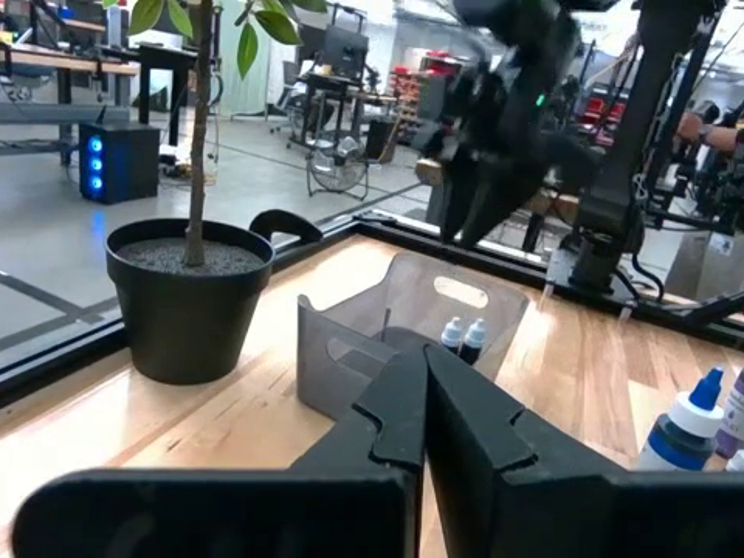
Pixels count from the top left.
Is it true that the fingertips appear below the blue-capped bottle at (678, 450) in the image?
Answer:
no
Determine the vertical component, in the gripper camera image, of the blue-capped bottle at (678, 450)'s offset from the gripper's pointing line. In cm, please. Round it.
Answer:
down: 14 cm
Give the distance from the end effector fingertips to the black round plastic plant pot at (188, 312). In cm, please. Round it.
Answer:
around 27 cm
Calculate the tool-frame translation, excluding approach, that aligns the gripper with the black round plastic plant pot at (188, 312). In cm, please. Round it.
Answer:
left: 15 cm / down: 8 cm
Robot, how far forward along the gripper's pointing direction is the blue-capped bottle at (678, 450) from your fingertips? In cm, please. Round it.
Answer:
around 16 cm
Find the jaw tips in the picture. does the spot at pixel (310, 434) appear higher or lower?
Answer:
lower
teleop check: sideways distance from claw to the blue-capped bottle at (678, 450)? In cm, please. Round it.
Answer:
right: 17 cm
